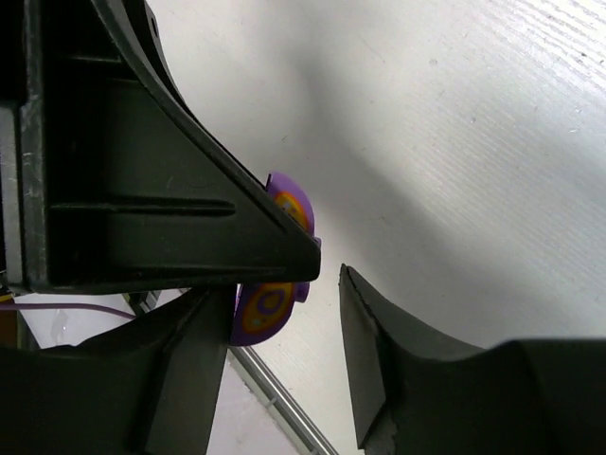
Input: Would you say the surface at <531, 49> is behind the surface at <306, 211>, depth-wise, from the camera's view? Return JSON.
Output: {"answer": true}
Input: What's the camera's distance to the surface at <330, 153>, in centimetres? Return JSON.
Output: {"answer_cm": 26.8}
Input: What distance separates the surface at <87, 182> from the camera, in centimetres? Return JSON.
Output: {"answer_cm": 10.6}
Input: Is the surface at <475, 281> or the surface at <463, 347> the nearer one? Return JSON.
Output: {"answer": "surface at <463, 347>"}
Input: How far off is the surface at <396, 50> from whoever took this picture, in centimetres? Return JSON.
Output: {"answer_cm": 22.3}
